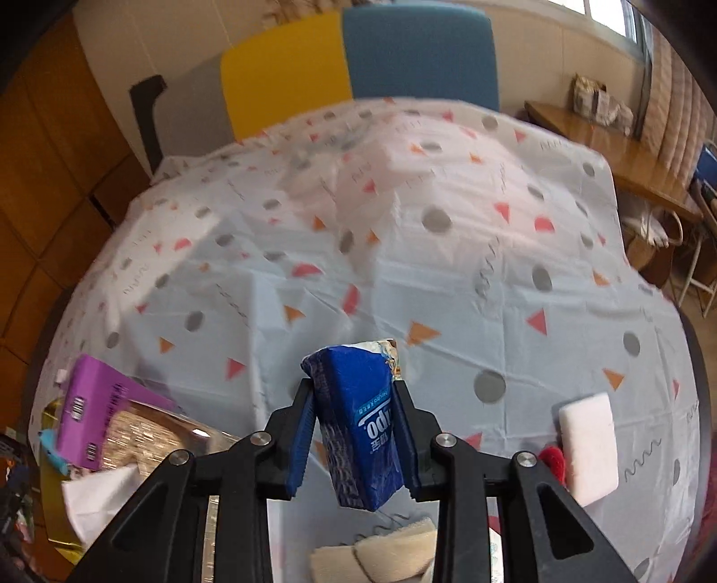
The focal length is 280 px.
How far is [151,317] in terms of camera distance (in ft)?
1.111

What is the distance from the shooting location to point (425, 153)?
12.64 inches

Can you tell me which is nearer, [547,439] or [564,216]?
[547,439]

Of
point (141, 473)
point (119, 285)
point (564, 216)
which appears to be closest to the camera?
point (141, 473)

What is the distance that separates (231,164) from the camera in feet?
1.840

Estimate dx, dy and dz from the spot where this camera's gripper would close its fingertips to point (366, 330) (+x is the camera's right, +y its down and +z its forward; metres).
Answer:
(0.011, -0.022, 0.109)

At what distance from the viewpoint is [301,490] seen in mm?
196

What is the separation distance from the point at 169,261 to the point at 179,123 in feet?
2.156

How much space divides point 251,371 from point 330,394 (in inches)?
6.49

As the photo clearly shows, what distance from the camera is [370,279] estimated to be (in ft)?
0.815

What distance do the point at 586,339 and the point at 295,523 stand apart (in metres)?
0.331

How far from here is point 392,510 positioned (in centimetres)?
17.7

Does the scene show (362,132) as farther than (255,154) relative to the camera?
No

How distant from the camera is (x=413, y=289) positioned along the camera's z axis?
24.9cm

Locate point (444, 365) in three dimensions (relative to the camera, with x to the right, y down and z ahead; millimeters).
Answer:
(82, 46, 231)

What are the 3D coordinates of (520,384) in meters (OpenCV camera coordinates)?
(0.151, 0.063, 0.207)

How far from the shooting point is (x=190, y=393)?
264mm

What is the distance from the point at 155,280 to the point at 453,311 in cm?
45.7

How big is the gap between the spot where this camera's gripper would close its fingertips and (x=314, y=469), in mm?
127

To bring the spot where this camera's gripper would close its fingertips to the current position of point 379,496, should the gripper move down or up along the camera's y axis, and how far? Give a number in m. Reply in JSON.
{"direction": "down", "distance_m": 0.037}

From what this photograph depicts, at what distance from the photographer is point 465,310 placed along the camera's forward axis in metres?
0.247

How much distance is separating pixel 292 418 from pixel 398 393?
1.70 inches

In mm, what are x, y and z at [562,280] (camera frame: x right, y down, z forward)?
(242, -37, 248)

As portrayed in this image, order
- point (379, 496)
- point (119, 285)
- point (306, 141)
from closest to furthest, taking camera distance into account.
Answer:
point (379, 496) < point (119, 285) < point (306, 141)

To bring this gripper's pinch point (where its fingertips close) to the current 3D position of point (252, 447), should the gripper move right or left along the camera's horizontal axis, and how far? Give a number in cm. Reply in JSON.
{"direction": "left", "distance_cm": 3.1}

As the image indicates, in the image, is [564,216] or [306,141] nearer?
[564,216]

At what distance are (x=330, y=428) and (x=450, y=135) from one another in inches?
17.62
